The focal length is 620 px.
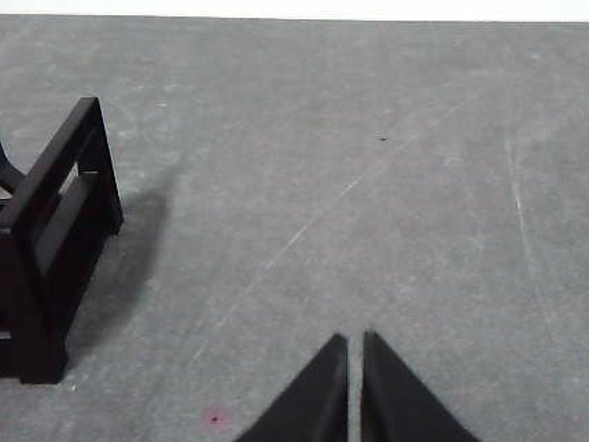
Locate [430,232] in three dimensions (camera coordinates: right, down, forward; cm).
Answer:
(8.0, 0.7, 35.7)

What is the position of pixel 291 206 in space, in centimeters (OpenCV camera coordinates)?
(-0.2, -0.9, 38.2)

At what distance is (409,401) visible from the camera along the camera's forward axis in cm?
9.1

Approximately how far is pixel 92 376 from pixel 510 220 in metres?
0.24

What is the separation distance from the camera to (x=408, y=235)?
356 millimetres

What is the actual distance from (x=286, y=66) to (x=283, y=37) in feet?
0.27

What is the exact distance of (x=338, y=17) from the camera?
0.69 m

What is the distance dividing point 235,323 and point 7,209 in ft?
0.36

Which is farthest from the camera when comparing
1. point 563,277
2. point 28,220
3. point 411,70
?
point 411,70

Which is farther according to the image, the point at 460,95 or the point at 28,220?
the point at 460,95

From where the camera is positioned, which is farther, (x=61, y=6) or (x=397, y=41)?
(x=61, y=6)

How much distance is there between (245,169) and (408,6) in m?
0.37

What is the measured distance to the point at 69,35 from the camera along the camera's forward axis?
0.64 meters

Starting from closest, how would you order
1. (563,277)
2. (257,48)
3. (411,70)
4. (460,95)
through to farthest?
(563,277) < (460,95) < (411,70) < (257,48)

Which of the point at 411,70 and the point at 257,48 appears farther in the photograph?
the point at 257,48

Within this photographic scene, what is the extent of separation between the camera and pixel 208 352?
11.23 inches

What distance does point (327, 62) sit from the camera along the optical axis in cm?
58.6

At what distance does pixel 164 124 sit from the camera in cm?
47.4

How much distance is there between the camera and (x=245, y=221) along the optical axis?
14.50 inches

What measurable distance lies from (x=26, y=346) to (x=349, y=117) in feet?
0.99

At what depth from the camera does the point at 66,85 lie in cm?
53.3

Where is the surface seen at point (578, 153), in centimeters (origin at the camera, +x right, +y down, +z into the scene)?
(20.8, -5.0, 43.6)

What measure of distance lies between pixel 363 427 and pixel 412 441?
3.6 cm
